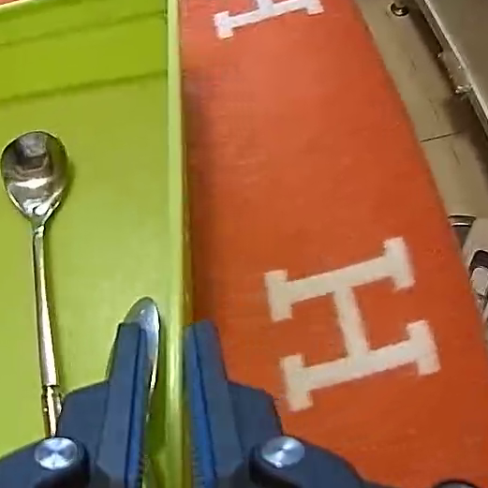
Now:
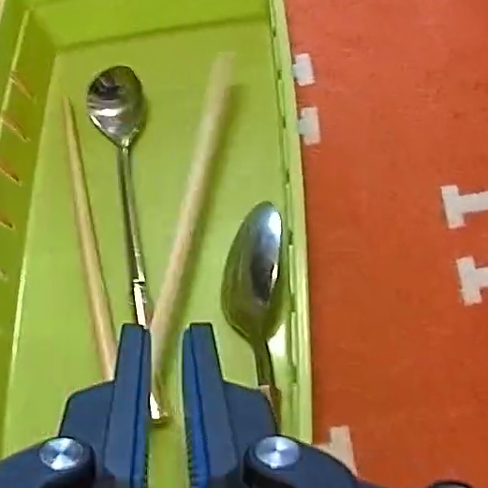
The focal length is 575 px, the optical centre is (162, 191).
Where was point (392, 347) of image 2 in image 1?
hidden
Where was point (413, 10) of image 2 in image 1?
[248, 61]
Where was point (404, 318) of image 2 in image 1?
hidden
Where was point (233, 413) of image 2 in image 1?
on the gripper
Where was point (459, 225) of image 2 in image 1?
[285, 316]
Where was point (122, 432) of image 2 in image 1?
on the gripper
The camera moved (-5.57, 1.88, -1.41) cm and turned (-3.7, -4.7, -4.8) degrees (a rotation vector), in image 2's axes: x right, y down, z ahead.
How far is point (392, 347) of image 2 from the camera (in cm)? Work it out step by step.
Match in image 1: hidden, so can't triangulate
Estimated depth ≈ 17.1 cm
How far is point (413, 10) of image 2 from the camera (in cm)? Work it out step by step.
Match in image 1: (248, 61)
Lens distortion: too large to triangulate
Estimated depth ≈ 23.0 cm
